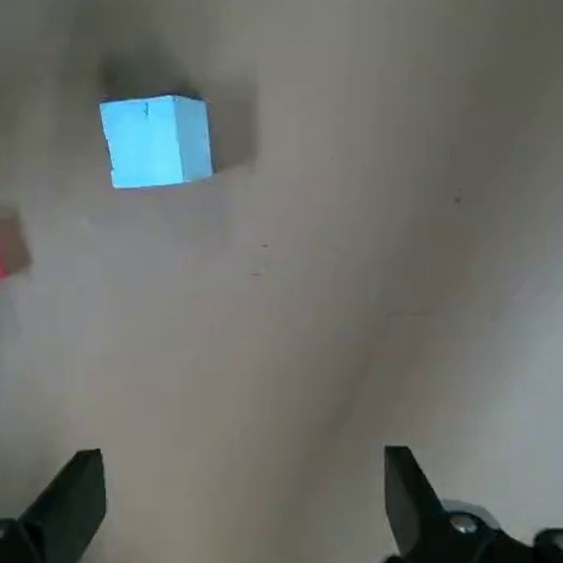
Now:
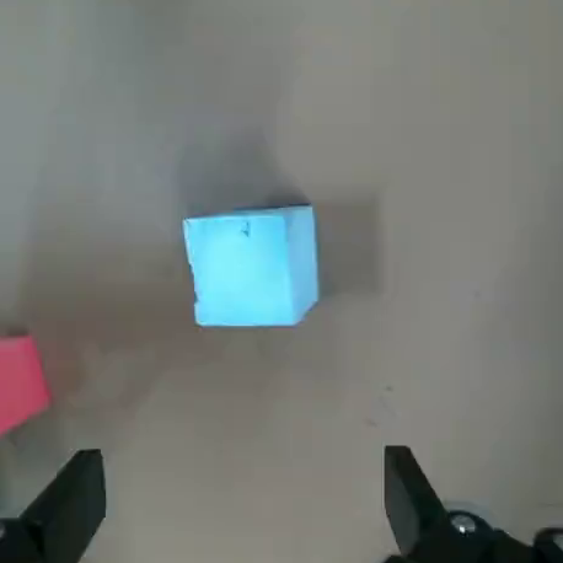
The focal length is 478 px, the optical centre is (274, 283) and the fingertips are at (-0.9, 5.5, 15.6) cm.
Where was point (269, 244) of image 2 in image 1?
[163, 121]
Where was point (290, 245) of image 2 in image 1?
[179, 120]
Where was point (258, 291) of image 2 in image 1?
[156, 159]
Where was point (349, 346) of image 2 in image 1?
[236, 210]
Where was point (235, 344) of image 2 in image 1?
[144, 204]
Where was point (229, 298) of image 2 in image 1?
[135, 165]
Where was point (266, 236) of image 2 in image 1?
[160, 114]
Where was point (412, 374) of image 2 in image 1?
[283, 230]
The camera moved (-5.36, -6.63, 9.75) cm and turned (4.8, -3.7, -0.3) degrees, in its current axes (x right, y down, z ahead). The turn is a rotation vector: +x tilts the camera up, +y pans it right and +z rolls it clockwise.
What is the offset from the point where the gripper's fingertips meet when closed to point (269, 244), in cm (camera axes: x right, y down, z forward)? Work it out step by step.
In image 1: (163, 121)
Lens distortion: small
Without the rotation = (163, 121) rotated by (-4.8, 3.7, 0.3) degrees = (198, 166)
Parallax in y = 166 - 244 = -78 px
Pixels from centre = 166 - 283 = -117 px
Depth = (focal length * move down - pixels from centre * move ahead) / parallax = (478 * (-6.63) - (-117) * 9.75) / (-78) = (-3169.14 - (-1140.75)) / (-78) = -2028.39 / (-78) = 26.0 cm
Right of the camera = (x - centre x) * depth / focal length = (269 - 274) * 26.0 / 478 = -0.3 cm
Down from the camera = (y - centre y) * depth / focal length = (244 - 283) * 26.0 / 478 = -2.1 cm
From the fingertips = (right, down, depth) - fingertips = (-0.3, -2.1, 26.0) - (-0.9, 5.5, 15.6) = (0.6, -7.6, 10.4) cm
Between the fingers? no
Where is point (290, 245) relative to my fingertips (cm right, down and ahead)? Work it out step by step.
In image 1: (179, 120)
Lens distortion: small
Without the rotation = (179, 120) rotated by (-4.8, 3.7, 0.3) degrees = (213, 165)
Parallax in y = 165 - 245 = -80 px
Pixels from centre = 165 - 283 = -118 px
Depth = (focal length * move down - pixels from centre * move ahead) / parallax = (478 * (-6.63) - (-118) * 9.75) / (-80) = (-3169.14 - (-1150.5)) / (-80) = -2018.64 / (-80) = 25.2 cm
Right of the camera = (x - centre x) * depth / focal length = (290 - 274) * 25.2 / 478 = 0.8 cm
Down from the camera = (y - centre y) * depth / focal length = (245 - 283) * 25.2 / 478 = -2.0 cm
From the fingertips = (right, down, depth) - fingertips = (0.8, -2.0, 25.2) - (-0.9, 5.5, 15.6) = (1.7, -7.5, 9.6) cm
Between the fingers? no
